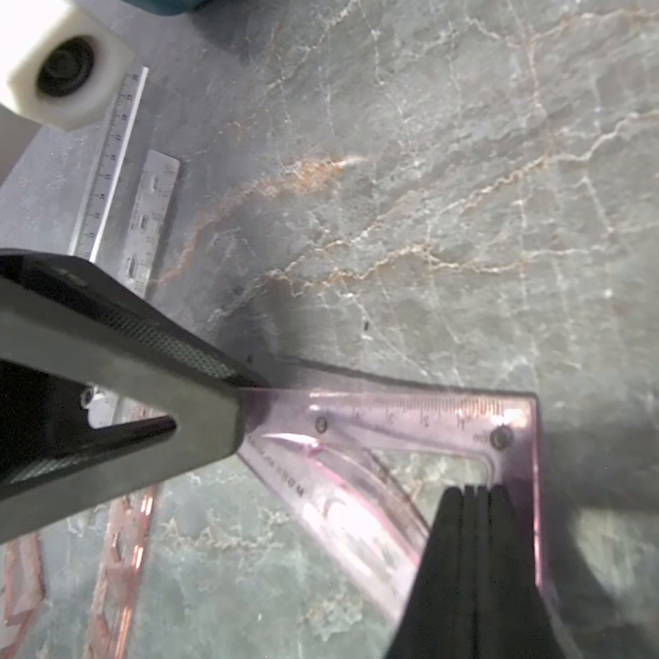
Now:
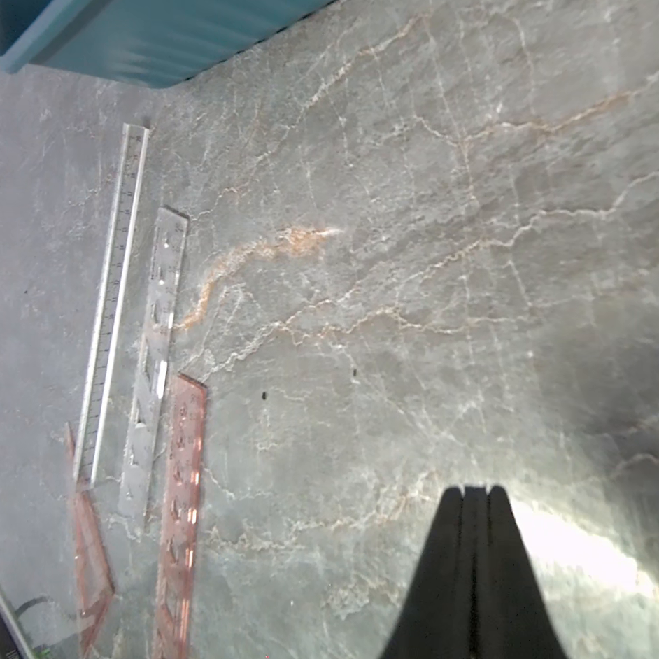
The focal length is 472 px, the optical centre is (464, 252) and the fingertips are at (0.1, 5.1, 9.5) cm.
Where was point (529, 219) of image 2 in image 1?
[615, 124]
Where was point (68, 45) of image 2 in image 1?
out of view
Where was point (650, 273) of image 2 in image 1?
out of view
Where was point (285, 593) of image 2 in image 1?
[252, 604]
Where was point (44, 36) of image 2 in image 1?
out of view
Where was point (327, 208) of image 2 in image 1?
[348, 134]
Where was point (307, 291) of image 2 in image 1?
[314, 232]
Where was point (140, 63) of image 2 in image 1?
out of view
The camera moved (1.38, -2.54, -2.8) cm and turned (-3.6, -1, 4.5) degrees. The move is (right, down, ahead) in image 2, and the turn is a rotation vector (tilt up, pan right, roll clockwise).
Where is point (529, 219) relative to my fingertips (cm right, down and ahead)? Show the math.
Match in image 1: (615, 124)
Lens distortion: small
With the camera's turn undone = (615, 124) rotated by (3.6, 1, -4.5) degrees = (615, 79)
Disparity in y = 79 - 219 = -140 px
Pixels from centre = 79 - 252 = -173 px
Depth = (focal length * move down - pixels from centre * move ahead) / disparity = (472 * (-2.54) - (-173) * (-2.8)) / (-140) = (-1198.88 - 484.4) / (-140) = -1683.28 / (-140) = 12.0 cm
Right of the camera = (x - centre x) * depth / focal length = (529 - 464) * 12.0 / 472 = 1.7 cm
Down from the camera = (y - centre y) * depth / focal length = (219 - 252) * 12.0 / 472 = -0.8 cm
From the fingertips = (right, down, depth) - fingertips = (1.7, -0.8, 12.0) - (0.1, 5.1, 9.5) = (1.6, -5.9, 2.5) cm
Would the fingertips close on that exact spot? no
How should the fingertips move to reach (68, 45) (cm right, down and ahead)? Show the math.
Match in image 1: out of view, so can't triangulate
Depth by eye ≈ 17.5 cm
Right of the camera ≈ -14.8 cm
Down from the camera ≈ -7.2 cm
From the fingertips = (right, down, depth) - fingertips = (-14.8, -7.2, 17.5) - (0.1, 5.1, 9.5) = (-14.9, -12.3, 8.0) cm
Would the fingertips close on that exact spot? no
